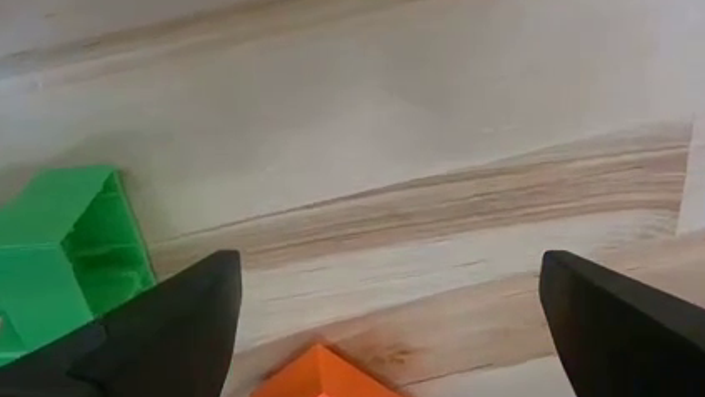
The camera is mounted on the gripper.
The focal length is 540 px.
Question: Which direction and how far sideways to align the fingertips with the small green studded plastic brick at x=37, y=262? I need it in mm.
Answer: 72 left

